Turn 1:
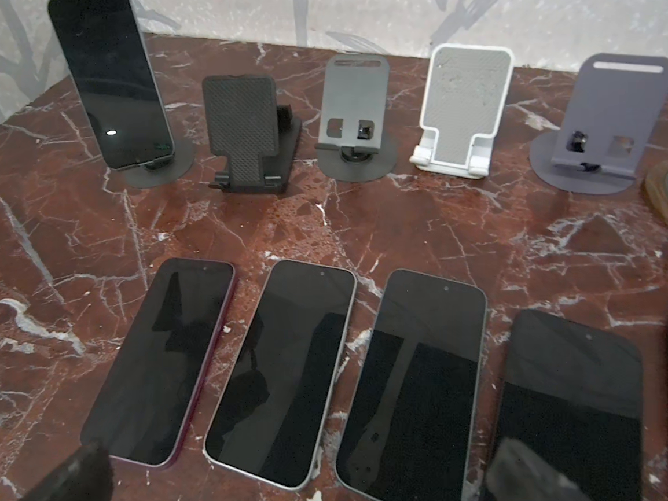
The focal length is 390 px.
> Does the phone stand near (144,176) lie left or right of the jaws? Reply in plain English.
Easy: left.
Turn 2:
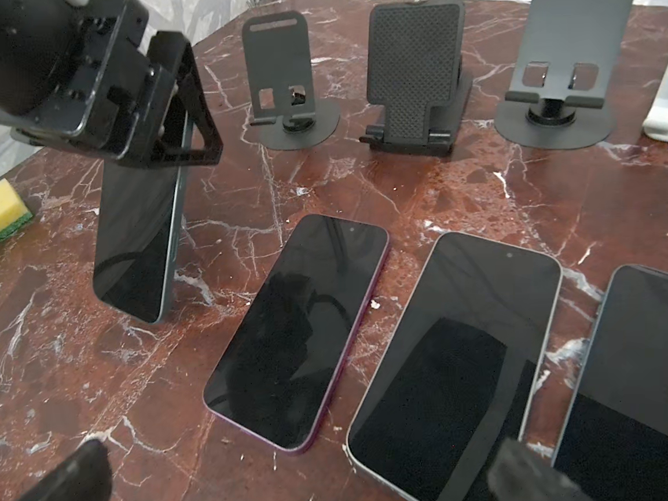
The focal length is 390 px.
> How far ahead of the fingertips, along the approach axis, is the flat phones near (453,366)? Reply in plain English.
That'd be 9.3 cm.
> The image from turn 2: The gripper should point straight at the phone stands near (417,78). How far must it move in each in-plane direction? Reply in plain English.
Move 9.6 cm to the right and 5.4 cm up to align with the phone stands near (417,78).
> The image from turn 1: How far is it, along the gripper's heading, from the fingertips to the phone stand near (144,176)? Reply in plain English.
35.7 cm in the pointing direction.
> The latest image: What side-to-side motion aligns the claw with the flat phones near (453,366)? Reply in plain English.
For the flat phones near (453,366): 8.4 cm to the right.
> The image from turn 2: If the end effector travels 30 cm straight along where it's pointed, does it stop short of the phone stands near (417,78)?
No
